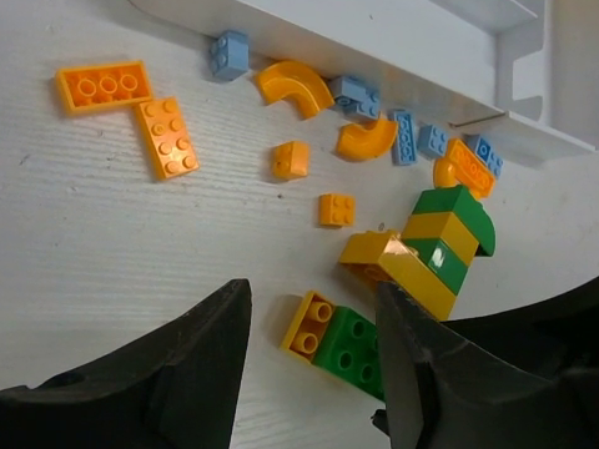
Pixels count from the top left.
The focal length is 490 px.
If a pan meant to centre the yellow lego at column 159, row 117 went the wrong way, which edge of the view would the yellow lego at column 159, row 117 drift toward, left or right?
Left
Suppose the image is mirrored so that its left and right trade places. Is the yellow lego at column 159, row 117 then on the right or left side?
Right
Suppose the planner mirrors the frame horizontally. Which side, right or left, holds the green brick at column 456, row 200?
Left
Which way should the white tray at column 464, row 43 slide to get closer to the centre of the photo, left or right?
Left
